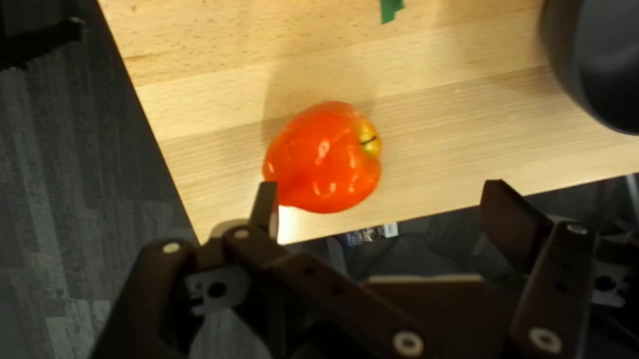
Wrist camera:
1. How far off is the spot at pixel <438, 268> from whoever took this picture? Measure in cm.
133.4 centimeters
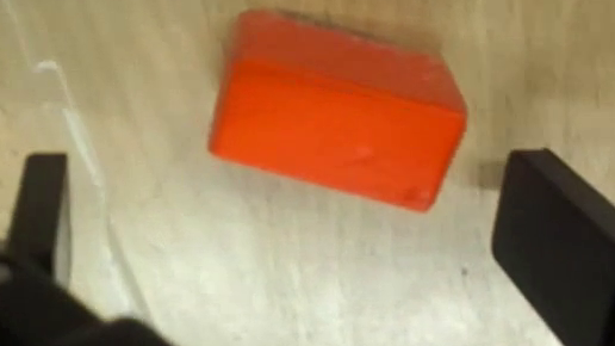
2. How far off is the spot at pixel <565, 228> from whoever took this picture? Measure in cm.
14.9 centimeters
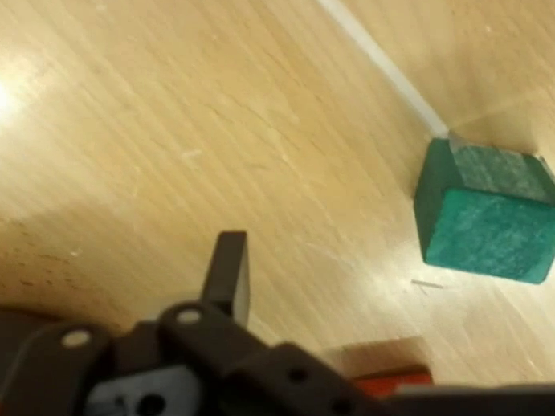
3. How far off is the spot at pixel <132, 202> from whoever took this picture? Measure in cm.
22.6 centimeters
